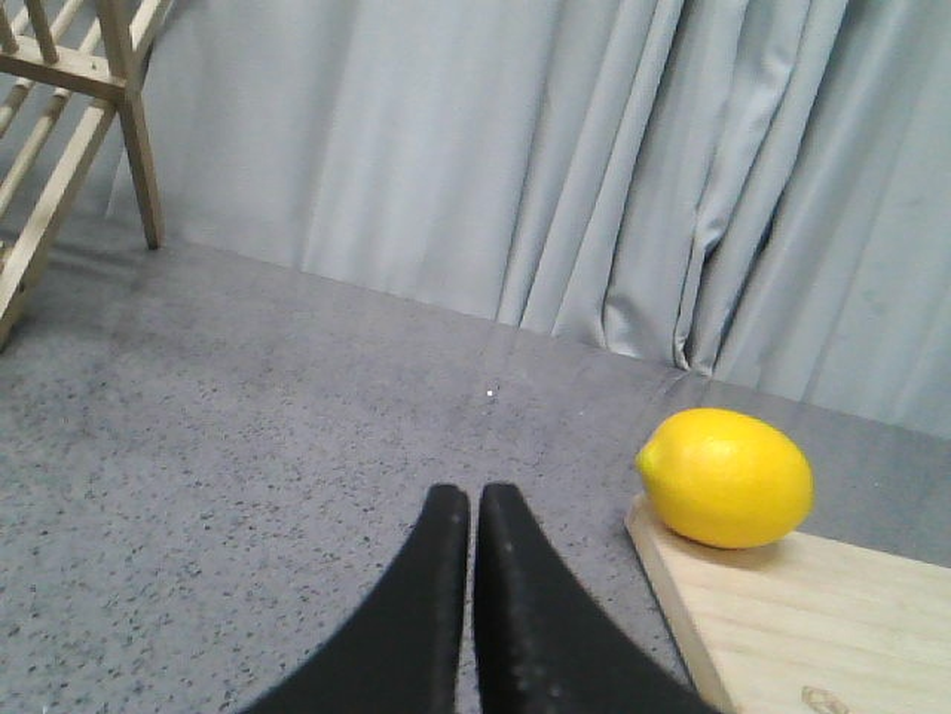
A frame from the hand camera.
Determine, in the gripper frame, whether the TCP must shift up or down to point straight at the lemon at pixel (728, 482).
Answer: Down
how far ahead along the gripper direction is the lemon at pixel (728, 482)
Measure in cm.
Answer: 19.0 cm
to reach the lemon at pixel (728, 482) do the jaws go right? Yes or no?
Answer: Yes
